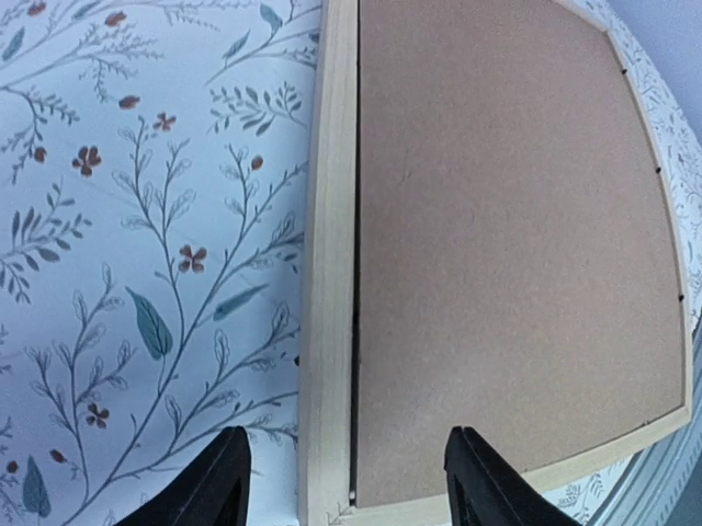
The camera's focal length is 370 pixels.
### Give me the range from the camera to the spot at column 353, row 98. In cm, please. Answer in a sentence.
The distance from the camera to the spot at column 353, row 98 is 17.5cm.

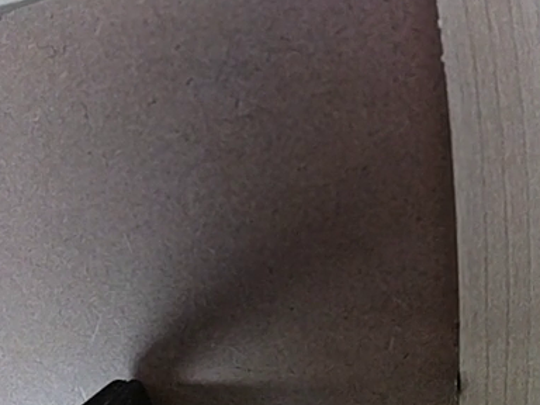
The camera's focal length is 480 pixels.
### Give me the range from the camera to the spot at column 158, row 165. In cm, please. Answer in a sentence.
The distance from the camera to the spot at column 158, row 165 is 10.9cm.

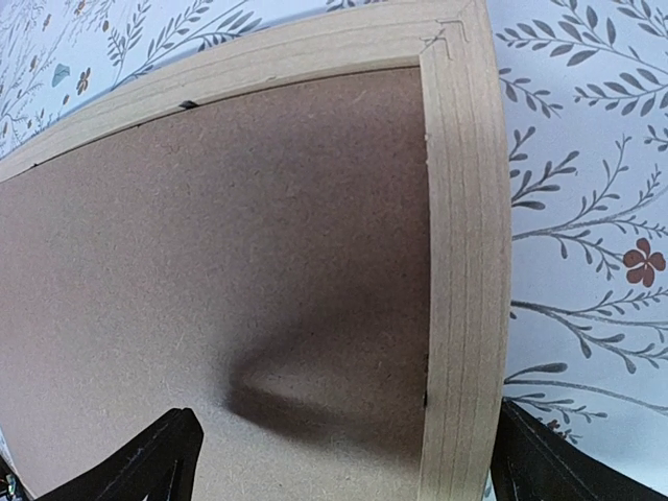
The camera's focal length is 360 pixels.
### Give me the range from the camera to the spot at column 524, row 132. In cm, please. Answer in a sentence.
The distance from the camera to the spot at column 524, row 132 is 8.8cm.

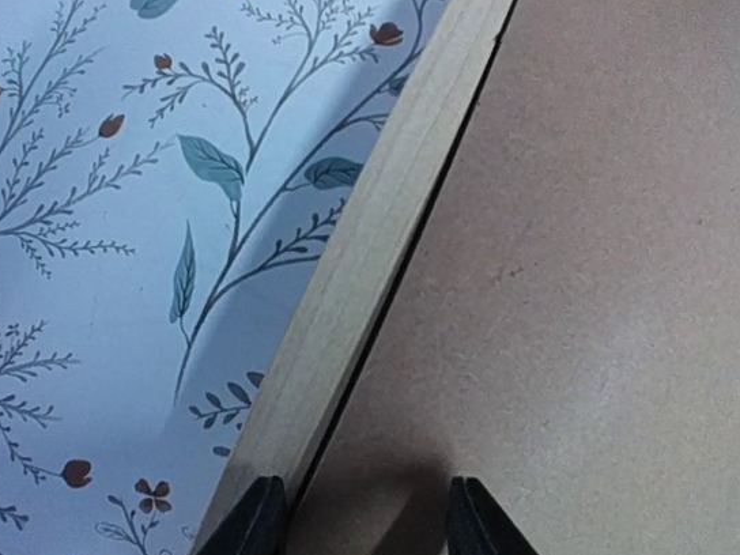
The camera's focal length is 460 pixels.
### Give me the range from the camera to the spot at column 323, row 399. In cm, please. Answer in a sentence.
The distance from the camera to the spot at column 323, row 399 is 10.6cm.

